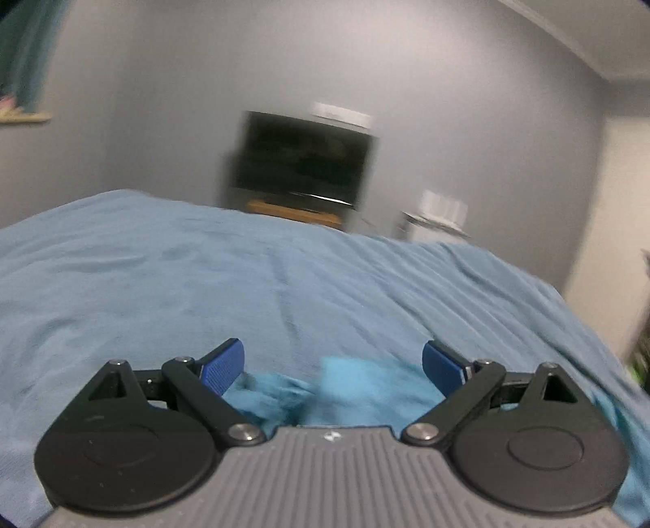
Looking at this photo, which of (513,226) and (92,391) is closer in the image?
(92,391)

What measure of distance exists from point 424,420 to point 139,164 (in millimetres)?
2619

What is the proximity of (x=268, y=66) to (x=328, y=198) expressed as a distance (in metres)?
1.129

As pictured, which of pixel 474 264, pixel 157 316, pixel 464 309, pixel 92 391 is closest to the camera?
pixel 92 391

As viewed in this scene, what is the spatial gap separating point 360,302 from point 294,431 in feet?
1.742

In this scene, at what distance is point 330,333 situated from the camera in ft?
1.515

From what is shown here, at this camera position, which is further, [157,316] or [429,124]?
[429,124]

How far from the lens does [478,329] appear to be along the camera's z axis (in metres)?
0.561

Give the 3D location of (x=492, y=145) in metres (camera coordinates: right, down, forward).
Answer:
(1.346, -1.037, 2.077)

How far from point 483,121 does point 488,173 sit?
0.438 meters

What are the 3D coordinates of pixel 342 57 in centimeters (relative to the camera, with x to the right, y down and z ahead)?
(10.0, -158.6, 183.7)

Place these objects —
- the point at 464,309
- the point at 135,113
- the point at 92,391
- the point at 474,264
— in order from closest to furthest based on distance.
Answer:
the point at 92,391 < the point at 464,309 < the point at 474,264 < the point at 135,113

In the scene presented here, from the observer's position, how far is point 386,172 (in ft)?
7.060

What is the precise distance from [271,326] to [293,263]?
27.1cm

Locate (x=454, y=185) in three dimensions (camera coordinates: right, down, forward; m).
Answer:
(0.999, -0.676, 2.193)

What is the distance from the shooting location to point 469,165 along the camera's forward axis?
213.9 centimetres

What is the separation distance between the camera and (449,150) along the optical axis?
6.886 ft

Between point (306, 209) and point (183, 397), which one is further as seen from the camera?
point (306, 209)

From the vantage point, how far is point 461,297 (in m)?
0.710

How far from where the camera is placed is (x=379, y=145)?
6.838ft

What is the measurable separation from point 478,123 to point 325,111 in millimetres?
1235

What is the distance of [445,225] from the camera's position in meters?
2.151

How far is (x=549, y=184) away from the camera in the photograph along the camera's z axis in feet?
7.142
